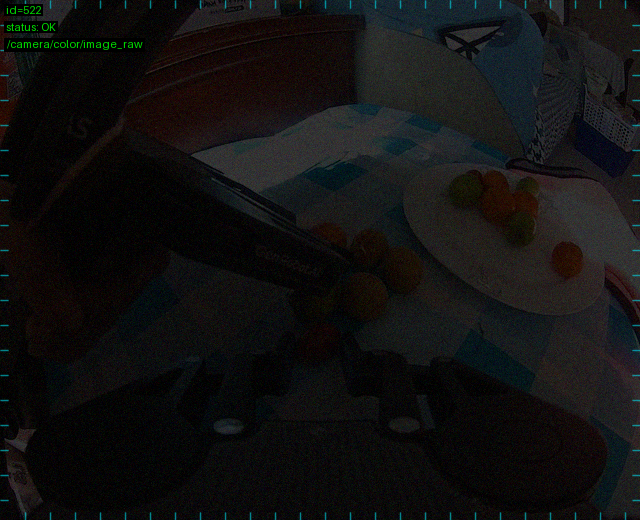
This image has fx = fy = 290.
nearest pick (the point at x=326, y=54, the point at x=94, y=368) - the point at x=94, y=368
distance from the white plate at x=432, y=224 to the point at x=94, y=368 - 28.8 cm
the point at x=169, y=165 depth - 8.1 cm
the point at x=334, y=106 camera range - 46.7 cm
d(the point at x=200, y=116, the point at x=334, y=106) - 24.8 cm
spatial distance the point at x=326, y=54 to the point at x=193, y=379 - 49.3 cm
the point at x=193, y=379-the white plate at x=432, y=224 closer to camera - the point at x=193, y=379
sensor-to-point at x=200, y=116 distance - 32.2 cm
